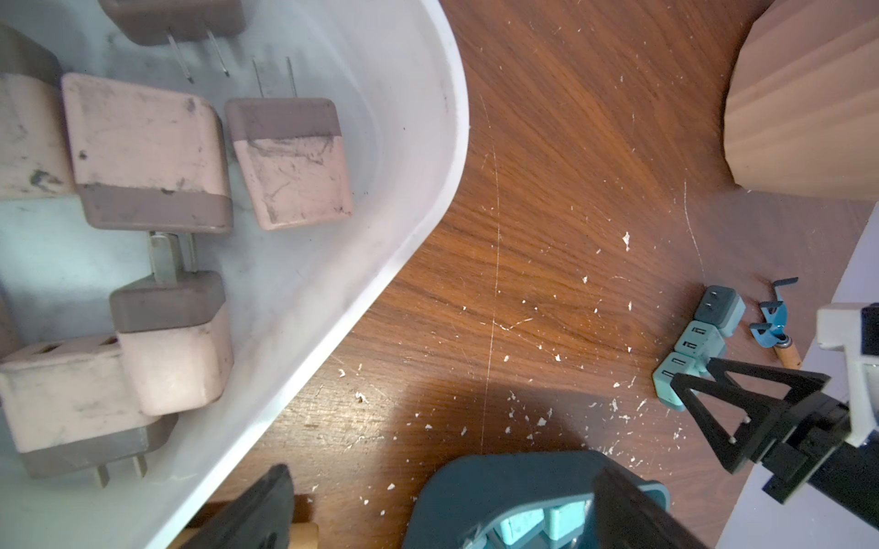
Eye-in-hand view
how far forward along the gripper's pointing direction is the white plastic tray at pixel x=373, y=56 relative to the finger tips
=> 4.1 in.
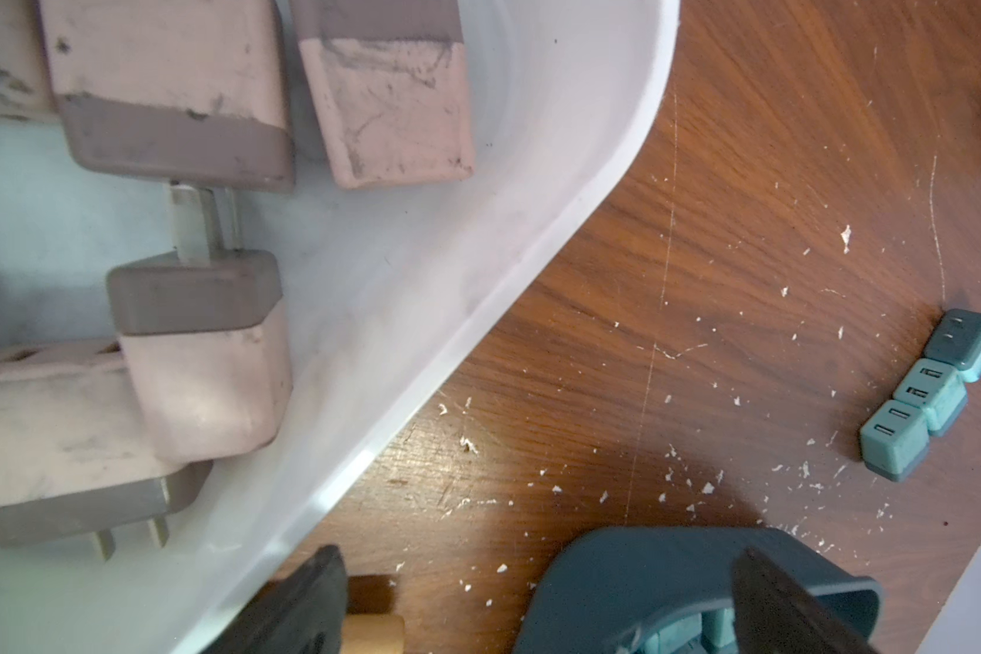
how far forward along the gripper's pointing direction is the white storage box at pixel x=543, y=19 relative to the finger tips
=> 3.4 in.
